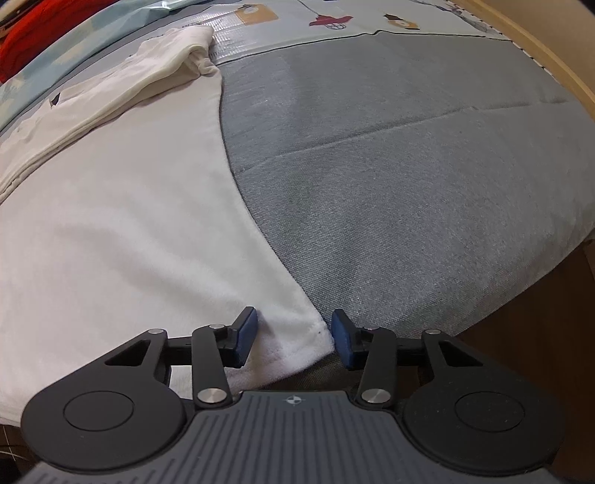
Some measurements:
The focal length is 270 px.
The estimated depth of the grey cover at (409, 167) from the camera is 20.9 cm.
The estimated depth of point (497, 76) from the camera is 27.6 cm.
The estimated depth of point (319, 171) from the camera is 21.2 cm.
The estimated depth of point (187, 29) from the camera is 29.0 cm.
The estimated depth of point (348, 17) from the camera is 35.2 cm.
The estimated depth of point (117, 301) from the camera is 17.9 cm.
